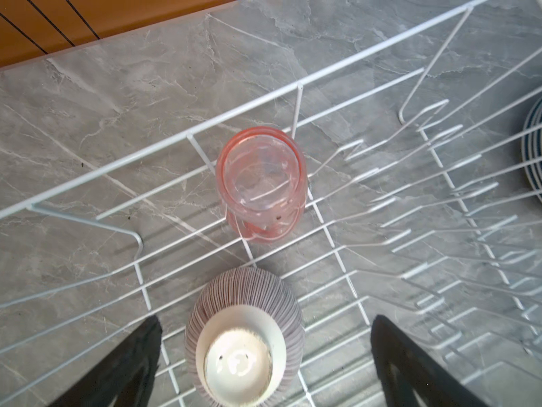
<question>Which lateral direction decreases the gripper's distance from the dish rack at [536, 335]?</question>
<answer>right</answer>
<question>Does the dish rack at [536, 335] need to move down or up in the image so that it reaches the pink tumbler?</question>
<answer>up</answer>
<question>Which direction, right or left, would a robot push the dish rack at [536, 335] to get it to the pink tumbler?</question>
<answer>left</answer>
<question>Is it true that advancing the gripper 6 centimetres would make its fingertips undershoot the dish rack at [536, 335]? True or false?</question>
<answer>true</answer>
<question>Does the pink tumbler have to move farther from or closer to the camera to get to the dish rack at [536, 335]?</question>
<answer>farther</answer>
